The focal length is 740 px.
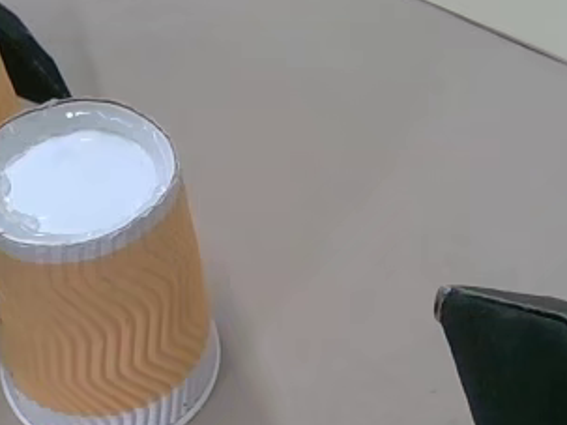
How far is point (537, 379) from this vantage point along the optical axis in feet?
0.278

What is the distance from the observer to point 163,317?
0.199 m

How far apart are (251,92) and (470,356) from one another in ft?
0.893

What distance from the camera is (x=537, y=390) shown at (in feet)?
0.278

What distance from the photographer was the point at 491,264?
0.956 ft

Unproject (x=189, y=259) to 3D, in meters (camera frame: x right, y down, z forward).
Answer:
(-0.026, 0.013, 0.203)

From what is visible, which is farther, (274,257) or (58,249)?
(274,257)

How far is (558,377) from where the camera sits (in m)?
0.081

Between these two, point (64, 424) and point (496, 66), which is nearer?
point (64, 424)

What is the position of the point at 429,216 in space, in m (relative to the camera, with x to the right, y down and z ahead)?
(0.057, 0.002, 0.307)

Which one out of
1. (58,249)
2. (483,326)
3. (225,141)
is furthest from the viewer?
(225,141)

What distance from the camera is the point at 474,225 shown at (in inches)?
12.00

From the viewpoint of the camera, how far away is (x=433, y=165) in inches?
12.93

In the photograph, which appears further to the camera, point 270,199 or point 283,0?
point 283,0

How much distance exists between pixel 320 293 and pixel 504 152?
0.115 meters

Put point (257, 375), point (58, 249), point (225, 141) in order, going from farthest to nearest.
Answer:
point (225, 141) → point (257, 375) → point (58, 249)

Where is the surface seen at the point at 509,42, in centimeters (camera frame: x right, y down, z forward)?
(11.1, -8.4, 39.4)

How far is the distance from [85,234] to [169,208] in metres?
0.023

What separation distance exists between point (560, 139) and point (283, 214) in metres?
0.131

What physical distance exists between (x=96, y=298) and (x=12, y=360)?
0.048 m

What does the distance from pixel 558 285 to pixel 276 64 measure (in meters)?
0.169

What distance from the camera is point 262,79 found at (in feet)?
1.200

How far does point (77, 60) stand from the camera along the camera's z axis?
362 millimetres
